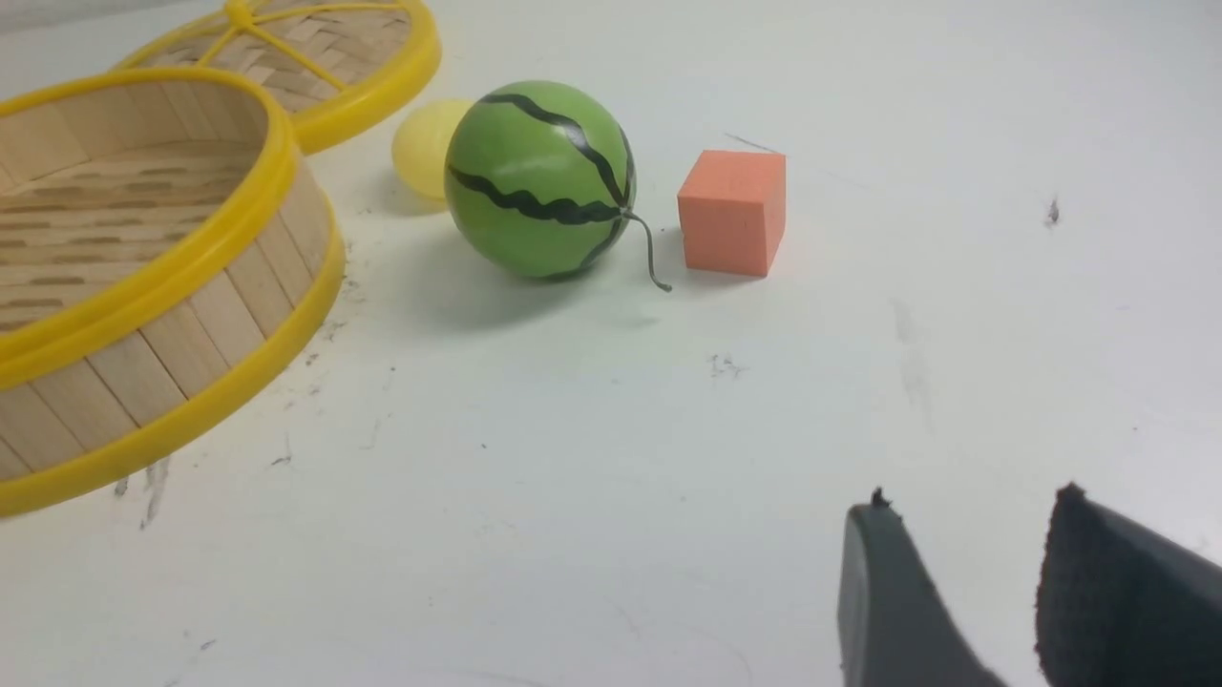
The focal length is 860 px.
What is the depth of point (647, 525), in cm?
26.8
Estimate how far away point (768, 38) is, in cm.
50.3
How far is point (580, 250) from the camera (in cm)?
34.0
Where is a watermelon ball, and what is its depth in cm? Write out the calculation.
Position in the image: (540, 168)
Endpoints: (473, 106), (606, 250)
Apparent span = √((606 − 473)² + (250 − 106)²) = 196 px
Physical span ≈ 7.5 cm
Distance from the camera = focal length × physical span ÷ apparent span = 860 × 7.5 ÷ 196 = 32.9 cm
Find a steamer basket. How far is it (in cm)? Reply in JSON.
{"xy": [188, 344], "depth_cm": 31.1}
